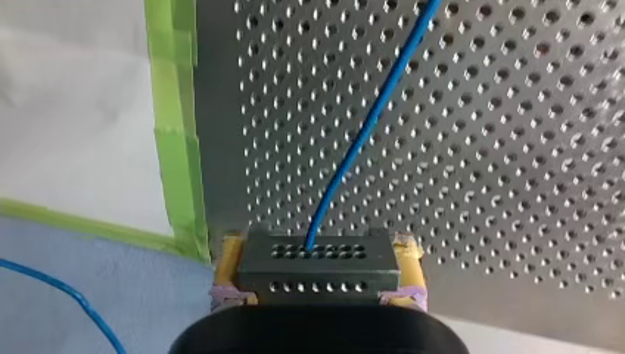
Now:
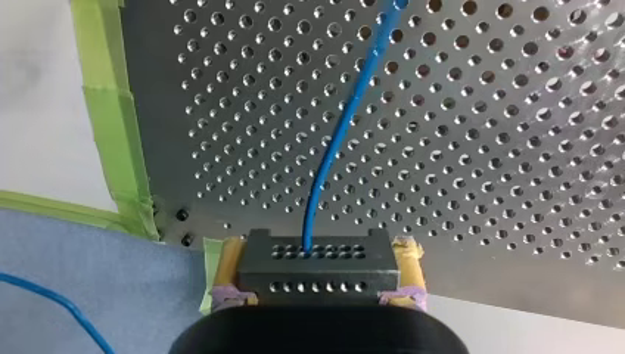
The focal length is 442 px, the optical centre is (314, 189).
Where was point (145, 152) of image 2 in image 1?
[204, 186]
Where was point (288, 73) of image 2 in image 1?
[337, 122]
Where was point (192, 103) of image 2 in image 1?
[250, 146]
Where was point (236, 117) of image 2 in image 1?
[288, 157]
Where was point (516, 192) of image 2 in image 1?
[541, 231]
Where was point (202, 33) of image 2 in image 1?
[264, 88]
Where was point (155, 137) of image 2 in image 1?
[214, 174]
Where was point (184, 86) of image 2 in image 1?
[244, 131]
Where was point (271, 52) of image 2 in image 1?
[324, 105]
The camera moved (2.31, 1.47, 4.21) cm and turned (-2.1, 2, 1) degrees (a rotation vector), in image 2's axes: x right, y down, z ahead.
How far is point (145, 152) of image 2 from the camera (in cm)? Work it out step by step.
Same point in image 1: (204, 186)
Lens distortion: small
With the camera's turn undone = (204, 186) rotated by (2.1, -2, -1) degrees = (187, 172)
Shift in x = 187 - 145 = 42 px
Pixels from centre = 187 - 314 = -127 px
Depth = (focal length · move right - pixels from centre · move ahead) / shift = (442 · 2.31 - (-127) · 4.21) / 42 = (1021.02 - (-534.67)) / 42 = 1555.69 / 42 = 37.0 cm
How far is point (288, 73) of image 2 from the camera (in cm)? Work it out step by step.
Same point in image 1: (337, 122)
Lens distortion: small
With the camera's turn undone = (337, 122) rotated by (2.1, -2, -1) degrees = (320, 105)
Shift in x = 320 - 288 = 32 px
Pixels from centre = 320 - 314 = 6 px
Depth = (focal length · move right - pixels from centre · move ahead) / shift = (442 · 2.31 - 6 · 4.21) / 32 = (1021.02 - 25.26) / 32 = 995.76 / 32 = 31.1 cm
